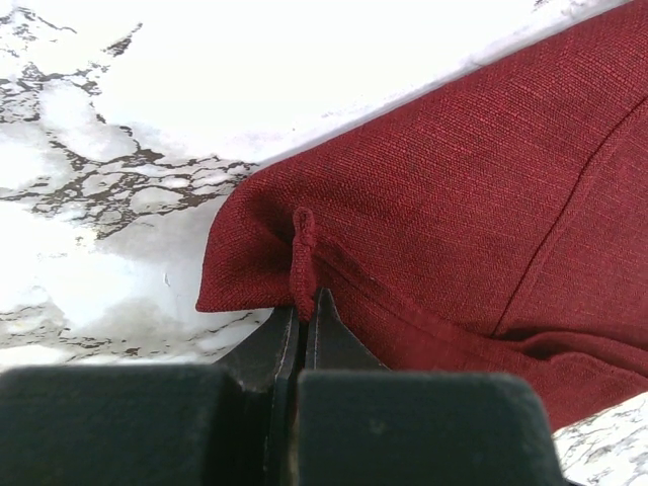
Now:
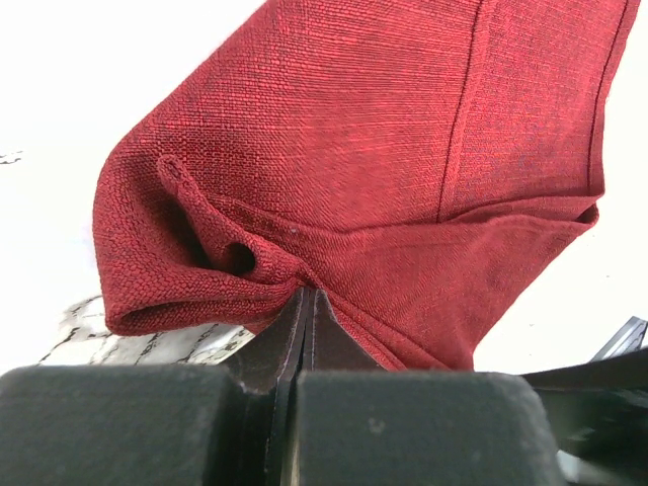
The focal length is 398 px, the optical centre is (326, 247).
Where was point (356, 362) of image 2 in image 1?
on the gripper
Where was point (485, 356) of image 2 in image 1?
hidden
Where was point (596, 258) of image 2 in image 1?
out of view
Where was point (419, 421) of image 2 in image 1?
on the gripper
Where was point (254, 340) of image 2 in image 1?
on the gripper
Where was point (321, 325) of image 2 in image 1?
on the gripper
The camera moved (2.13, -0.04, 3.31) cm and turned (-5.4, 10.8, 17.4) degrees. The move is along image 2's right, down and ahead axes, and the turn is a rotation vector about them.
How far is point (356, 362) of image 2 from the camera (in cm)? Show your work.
Same point in image 1: it moves with the camera, so can't triangulate
Estimated depth ≈ 8.1 cm
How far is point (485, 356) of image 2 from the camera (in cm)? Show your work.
Same point in image 1: hidden, so can't triangulate
Estimated depth ≈ 28.8 cm
